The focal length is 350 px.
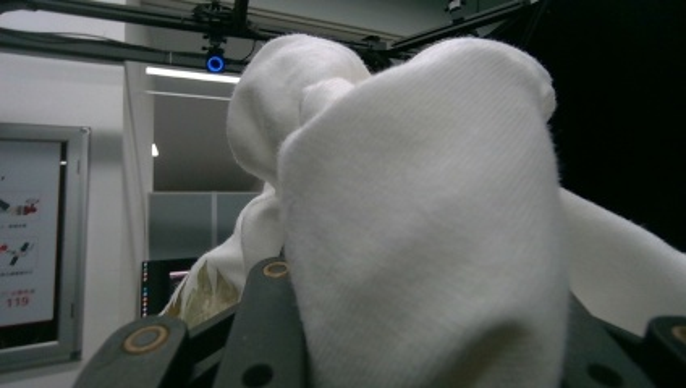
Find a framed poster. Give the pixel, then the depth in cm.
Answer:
(31,235), 112.4 cm

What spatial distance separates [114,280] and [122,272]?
0.179 feet

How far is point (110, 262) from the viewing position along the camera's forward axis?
121.2 cm

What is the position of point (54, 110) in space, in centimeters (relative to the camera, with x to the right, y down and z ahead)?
(-102.4, -29.6, 123.3)

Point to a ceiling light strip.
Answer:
(194, 75)

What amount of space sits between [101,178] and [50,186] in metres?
0.144

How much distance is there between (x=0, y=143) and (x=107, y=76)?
0.408 meters

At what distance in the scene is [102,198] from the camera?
124.9cm

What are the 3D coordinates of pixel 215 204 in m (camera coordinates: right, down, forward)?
(-0.759, 0.061, 2.092)

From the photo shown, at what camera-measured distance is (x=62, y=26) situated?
50.69 inches

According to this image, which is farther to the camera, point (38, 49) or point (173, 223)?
point (173, 223)

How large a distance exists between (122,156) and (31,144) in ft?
0.856

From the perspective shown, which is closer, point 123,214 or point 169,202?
point 123,214

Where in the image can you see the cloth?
(421, 243)

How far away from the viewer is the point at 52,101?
4.060ft

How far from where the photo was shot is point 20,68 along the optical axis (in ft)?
3.975

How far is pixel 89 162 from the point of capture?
1255 mm

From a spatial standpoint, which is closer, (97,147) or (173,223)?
(97,147)

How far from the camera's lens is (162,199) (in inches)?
76.03

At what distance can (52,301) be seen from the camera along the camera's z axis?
1110mm
